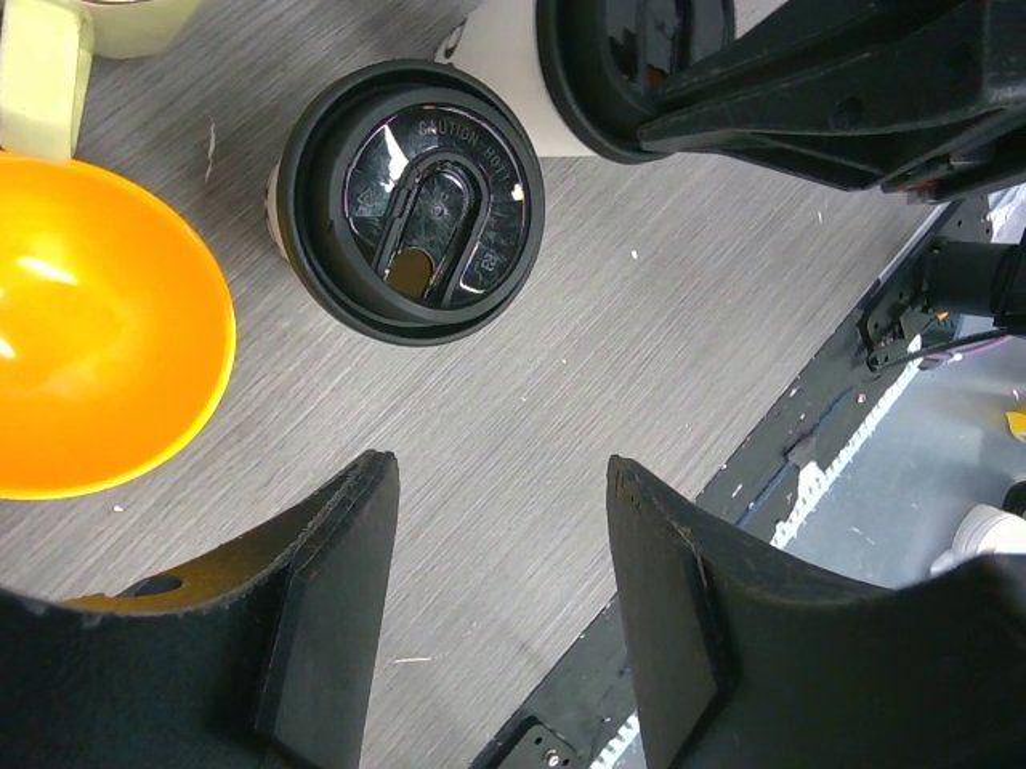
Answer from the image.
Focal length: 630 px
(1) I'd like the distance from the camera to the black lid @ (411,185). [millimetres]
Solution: 185
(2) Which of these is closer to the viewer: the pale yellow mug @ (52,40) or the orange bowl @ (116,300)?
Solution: pale yellow mug
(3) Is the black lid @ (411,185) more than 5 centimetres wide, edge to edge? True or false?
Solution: true
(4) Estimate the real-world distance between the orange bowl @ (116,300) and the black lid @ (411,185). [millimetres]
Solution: 135
